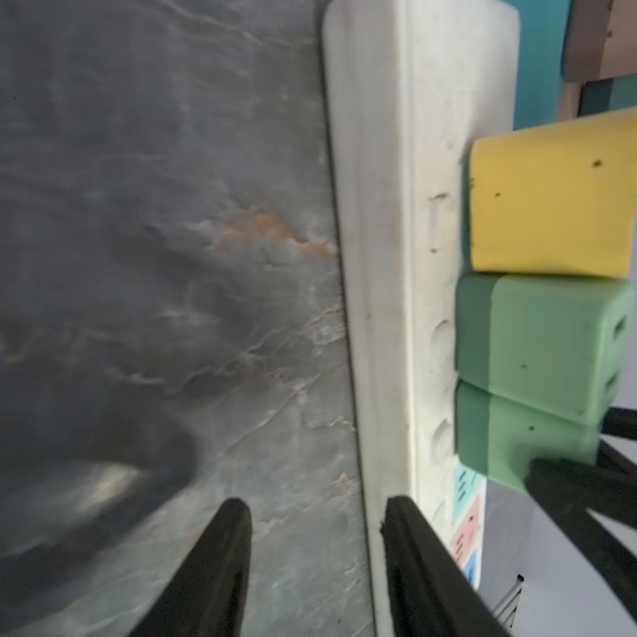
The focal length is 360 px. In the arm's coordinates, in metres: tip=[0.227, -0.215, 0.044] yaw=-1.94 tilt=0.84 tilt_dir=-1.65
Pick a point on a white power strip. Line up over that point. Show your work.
White power strip: pixel (419, 58)
Spot straight below the gripper: (247, 467)
Error right in the image ≈ 0.039 m
Error up in the image ≈ 0.109 m
Image right, in the arm's axes = (cos(yaw), sin(yaw)) = (cos(-1.94), sin(-1.94)) = (-0.361, -0.933)
Image up, in the arm's axes = (-sin(yaw), cos(yaw)) = (0.933, -0.361)
Move = error right × image right + error up × image up = 0.039 × (-0.361, -0.933) + 0.109 × (0.933, -0.361) = (0.088, -0.076) m
New position = tip + move = (0.227, -0.215) + (0.088, -0.076) = (0.315, -0.291) m
Distance to move = √(0.088² + (-0.076)²) = 0.116 m
Lined up before the move (within 0.02 m)? 0.116 ≥ 0.02, so no
